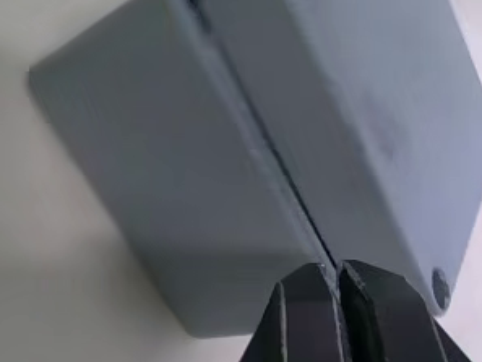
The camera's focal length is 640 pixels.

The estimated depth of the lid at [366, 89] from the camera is 10.6 centimeters.
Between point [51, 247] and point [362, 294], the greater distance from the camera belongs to point [51, 247].
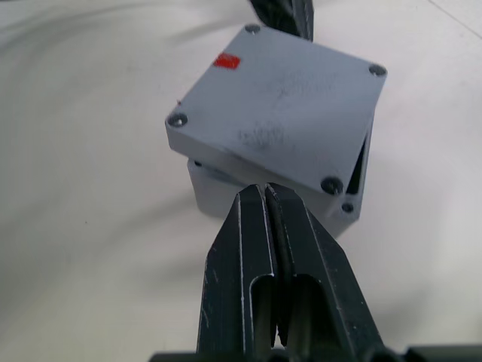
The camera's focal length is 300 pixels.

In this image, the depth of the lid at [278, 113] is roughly 11.0 centimeters.
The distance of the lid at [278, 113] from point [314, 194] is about 3.5 centimeters.
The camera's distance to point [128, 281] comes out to 12.8 centimeters.
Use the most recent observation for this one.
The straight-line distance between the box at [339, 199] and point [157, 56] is 16.7 centimeters.
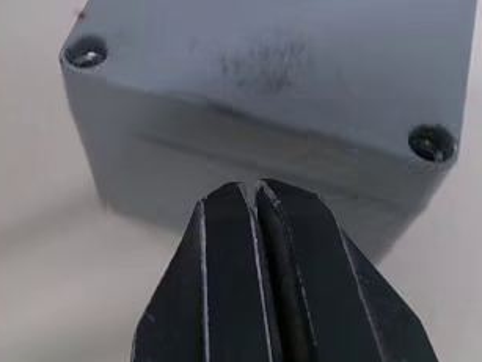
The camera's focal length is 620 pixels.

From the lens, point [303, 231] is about 8.2 centimeters away.
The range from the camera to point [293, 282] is 6.9 centimeters.
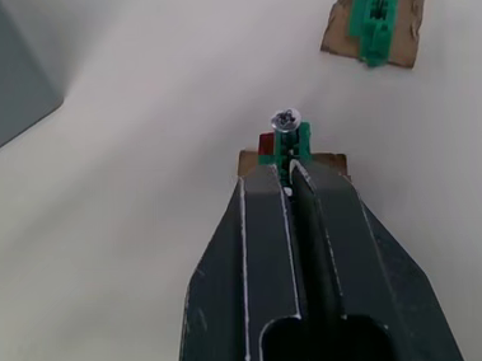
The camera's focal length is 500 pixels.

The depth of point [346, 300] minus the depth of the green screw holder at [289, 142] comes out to -5.4 centimeters.
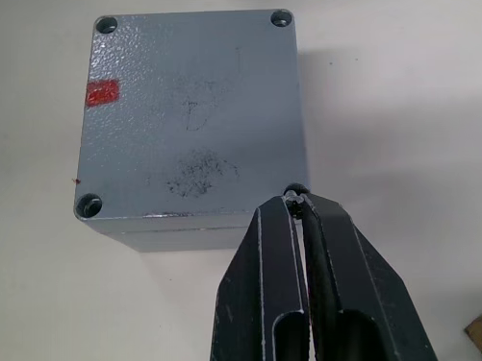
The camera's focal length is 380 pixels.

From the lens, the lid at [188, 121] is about 12.2 centimeters away.
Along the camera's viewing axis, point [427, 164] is 16.5 centimeters out.
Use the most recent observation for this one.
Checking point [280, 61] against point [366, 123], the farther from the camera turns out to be point [366, 123].
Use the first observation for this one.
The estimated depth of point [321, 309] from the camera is 7.7 centimeters.
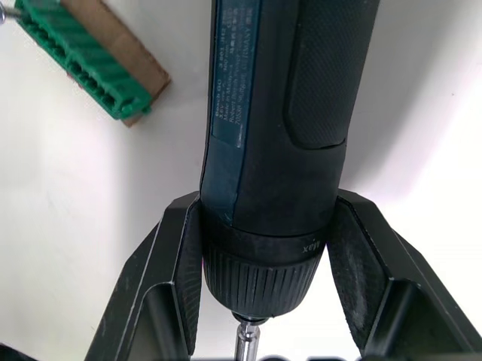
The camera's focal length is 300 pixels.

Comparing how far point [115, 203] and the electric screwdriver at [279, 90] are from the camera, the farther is point [115, 203].
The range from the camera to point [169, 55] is 9.5 centimeters.
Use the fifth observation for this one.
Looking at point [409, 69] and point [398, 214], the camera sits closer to point [398, 214].
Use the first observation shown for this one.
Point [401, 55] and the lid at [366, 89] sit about 2.1 centimeters from each other.
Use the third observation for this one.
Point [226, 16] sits 11.3 centimeters from the camera.
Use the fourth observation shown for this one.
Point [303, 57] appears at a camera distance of 14.2 centimeters.
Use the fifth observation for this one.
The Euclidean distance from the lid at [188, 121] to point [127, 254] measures 7.0 centimeters.
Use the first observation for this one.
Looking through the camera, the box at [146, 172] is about 11.1 centimeters away.
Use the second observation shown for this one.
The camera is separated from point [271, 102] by 11.3 centimeters.
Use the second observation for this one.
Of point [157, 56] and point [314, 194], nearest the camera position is point [314, 194].
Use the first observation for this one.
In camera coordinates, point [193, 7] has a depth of 9.8 centimeters.
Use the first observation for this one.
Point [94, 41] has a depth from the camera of 10.4 centimeters.
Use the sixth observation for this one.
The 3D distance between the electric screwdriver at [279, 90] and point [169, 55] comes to 5.3 centimeters.
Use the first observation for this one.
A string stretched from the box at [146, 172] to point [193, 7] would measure 2.9 centimeters.
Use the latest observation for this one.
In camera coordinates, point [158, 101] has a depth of 10.3 centimeters.
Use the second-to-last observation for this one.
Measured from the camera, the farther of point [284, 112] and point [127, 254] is point [127, 254].
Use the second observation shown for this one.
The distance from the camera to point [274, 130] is 10.6 centimeters.
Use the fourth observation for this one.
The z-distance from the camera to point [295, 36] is 14.5 centimeters.
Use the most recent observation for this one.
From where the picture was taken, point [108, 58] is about 9.7 centimeters away.
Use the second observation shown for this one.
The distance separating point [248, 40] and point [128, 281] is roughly 12.0 centimeters.
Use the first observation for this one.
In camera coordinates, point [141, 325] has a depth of 12.2 centimeters.
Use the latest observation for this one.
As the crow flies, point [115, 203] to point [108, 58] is 6.3 centimeters.
